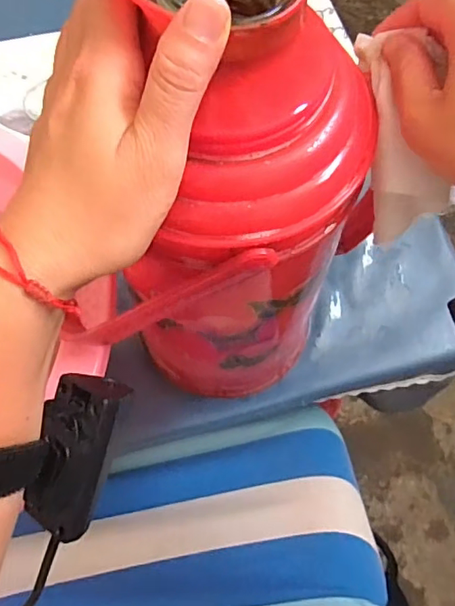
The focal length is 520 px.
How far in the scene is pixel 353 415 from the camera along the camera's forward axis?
1.041 m

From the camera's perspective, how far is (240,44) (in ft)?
0.581

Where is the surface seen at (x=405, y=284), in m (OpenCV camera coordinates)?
(0.188, -0.021, 0.549)

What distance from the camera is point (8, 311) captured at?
0.186 m

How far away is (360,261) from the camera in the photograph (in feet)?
1.815

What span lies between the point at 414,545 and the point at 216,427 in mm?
667

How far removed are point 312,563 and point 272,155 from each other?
0.427 m

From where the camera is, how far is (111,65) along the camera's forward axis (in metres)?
0.186

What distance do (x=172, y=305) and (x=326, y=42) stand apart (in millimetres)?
145

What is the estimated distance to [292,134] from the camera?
0.218 metres

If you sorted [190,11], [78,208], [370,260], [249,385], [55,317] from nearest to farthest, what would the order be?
[190,11] < [78,208] < [55,317] < [249,385] < [370,260]

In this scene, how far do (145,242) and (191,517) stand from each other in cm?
39.5

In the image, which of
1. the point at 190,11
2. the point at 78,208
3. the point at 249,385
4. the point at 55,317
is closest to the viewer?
the point at 190,11

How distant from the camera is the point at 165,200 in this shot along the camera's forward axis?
190 mm

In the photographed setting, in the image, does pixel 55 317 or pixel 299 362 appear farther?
pixel 299 362

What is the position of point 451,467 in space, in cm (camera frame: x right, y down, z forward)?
(43.5, 31.5, 104.1)

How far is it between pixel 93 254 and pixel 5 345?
0.147 feet

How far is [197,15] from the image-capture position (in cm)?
16.5

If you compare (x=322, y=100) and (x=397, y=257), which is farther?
(x=397, y=257)

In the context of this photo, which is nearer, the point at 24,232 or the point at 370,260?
the point at 24,232

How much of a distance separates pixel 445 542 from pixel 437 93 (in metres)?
0.996

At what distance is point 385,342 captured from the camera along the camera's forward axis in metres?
0.524

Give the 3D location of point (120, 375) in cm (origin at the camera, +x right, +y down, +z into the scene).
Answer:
(-10.2, 6.7, 50.7)
